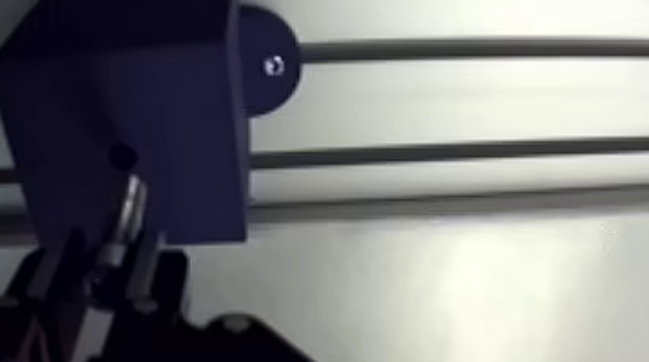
- I'd like the distance from the camera to the surface at 46,24.
(A) 0.331m (B) 0.511m (C) 0.215m
- (C)
- Depth of the screw near 271,66 from the viewer?
(A) 0.260m (B) 0.177m
- (A)
- I'm trying to tell which is farther from the camera, the surface at 98,216 or the surface at 8,189.
(A) the surface at 98,216 (B) the surface at 8,189
- (B)
- How far is the surface at 290,350 from where the picture was taken?
(A) 0.196m (B) 0.123m
- (B)
- How far from the camera would you say the surface at 193,176 is?
(A) 1.079m (B) 0.219m (C) 0.373m (D) 0.634m
- (B)
